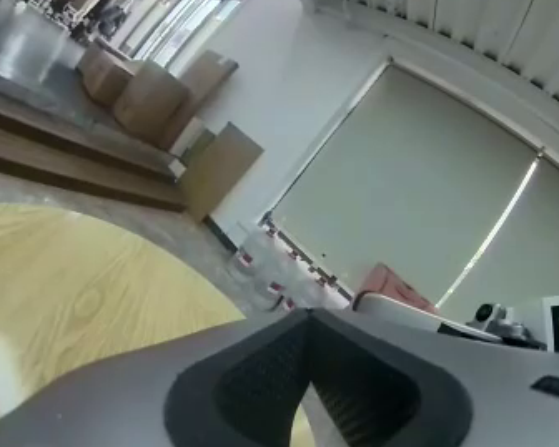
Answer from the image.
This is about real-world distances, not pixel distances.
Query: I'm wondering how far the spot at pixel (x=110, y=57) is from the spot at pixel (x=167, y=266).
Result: Roughly 2.91 m
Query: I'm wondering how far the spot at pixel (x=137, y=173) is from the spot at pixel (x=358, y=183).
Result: Roughly 2.01 m
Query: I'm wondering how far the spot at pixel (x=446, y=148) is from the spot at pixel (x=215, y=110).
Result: Roughly 2.42 m
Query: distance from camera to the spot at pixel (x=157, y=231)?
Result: Roughly 1.88 m
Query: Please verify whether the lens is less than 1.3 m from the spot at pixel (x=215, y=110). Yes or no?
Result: No
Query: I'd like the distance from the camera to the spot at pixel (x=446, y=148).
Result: Roughly 1.85 m
